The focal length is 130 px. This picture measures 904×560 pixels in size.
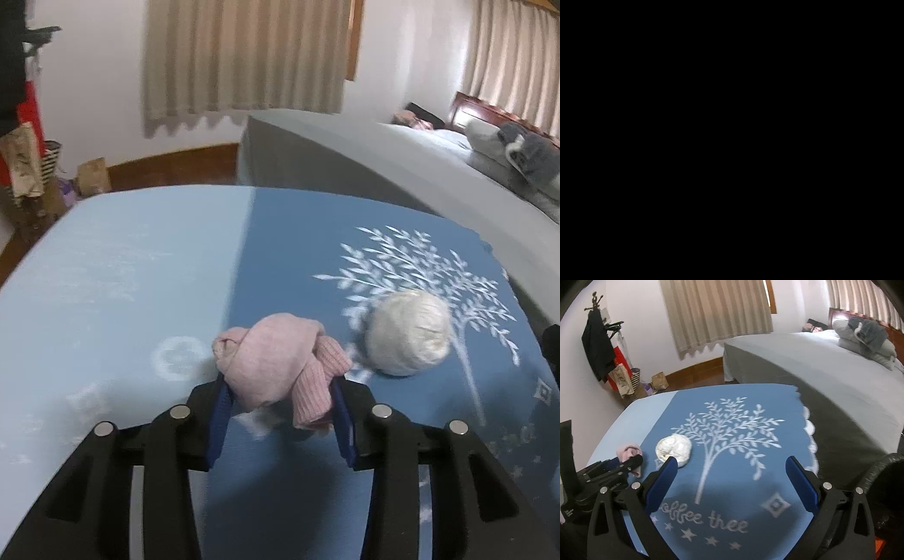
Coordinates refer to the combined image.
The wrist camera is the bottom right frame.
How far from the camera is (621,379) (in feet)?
3.113

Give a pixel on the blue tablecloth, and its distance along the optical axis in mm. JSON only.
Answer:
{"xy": [742, 400], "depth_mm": 280}

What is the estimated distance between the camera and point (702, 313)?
1.372 m

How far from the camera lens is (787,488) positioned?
0.440 ft

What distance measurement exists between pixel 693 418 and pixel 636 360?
80.20 inches

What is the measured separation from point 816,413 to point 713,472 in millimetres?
437

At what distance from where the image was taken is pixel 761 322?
5.389 ft

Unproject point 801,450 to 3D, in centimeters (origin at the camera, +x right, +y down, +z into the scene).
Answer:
(10.2, 4.5, 17.0)

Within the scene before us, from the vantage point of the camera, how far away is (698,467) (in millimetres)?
180

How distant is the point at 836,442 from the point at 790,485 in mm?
353

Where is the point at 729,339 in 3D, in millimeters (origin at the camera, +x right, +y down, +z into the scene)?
(-27, -917, 1329)

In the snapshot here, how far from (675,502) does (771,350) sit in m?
0.858

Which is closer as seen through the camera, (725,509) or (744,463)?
(725,509)

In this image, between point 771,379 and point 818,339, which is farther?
point 818,339

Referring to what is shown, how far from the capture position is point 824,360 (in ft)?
1.707

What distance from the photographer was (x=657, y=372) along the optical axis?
1.747m

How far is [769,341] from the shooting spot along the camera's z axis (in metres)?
0.963

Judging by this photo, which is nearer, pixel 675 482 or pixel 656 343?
pixel 675 482
